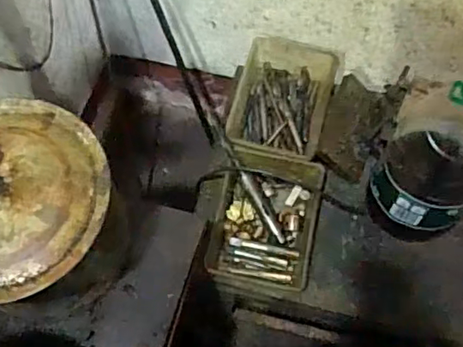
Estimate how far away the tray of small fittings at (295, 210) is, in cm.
102.2
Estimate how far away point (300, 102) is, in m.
1.056
